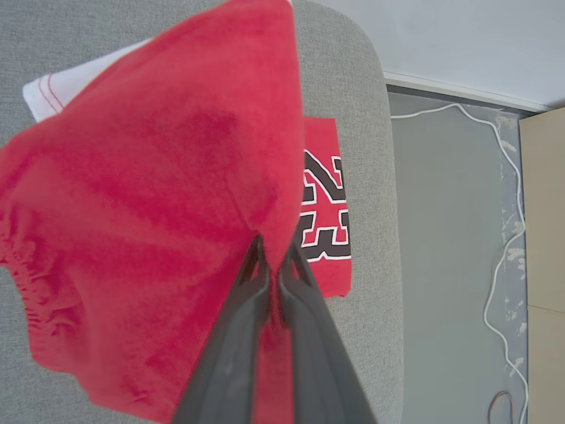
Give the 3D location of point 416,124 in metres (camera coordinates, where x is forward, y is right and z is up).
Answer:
(0.677, 0.315, 0.206)

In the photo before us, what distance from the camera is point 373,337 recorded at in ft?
0.916

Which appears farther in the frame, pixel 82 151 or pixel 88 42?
pixel 88 42

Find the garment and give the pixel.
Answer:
[143,195]

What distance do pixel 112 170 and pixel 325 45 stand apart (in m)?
0.248

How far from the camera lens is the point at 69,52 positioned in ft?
0.654

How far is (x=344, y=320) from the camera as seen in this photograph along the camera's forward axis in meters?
0.265

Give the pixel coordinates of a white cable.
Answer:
(507, 245)

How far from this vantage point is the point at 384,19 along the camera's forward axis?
0.401 metres

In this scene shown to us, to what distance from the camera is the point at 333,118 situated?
0.894 ft

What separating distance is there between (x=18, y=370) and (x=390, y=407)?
31.1 centimetres

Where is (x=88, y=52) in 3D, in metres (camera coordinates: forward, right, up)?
(0.204, -0.141, 0.116)

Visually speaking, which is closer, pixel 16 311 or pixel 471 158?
pixel 16 311

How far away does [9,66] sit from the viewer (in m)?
0.184

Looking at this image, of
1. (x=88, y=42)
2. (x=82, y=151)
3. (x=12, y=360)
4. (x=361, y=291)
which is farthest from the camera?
(x=361, y=291)

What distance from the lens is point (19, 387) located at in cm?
17.3

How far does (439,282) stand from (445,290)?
26 millimetres

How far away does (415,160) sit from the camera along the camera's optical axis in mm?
665

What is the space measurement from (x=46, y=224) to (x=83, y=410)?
0.420 ft
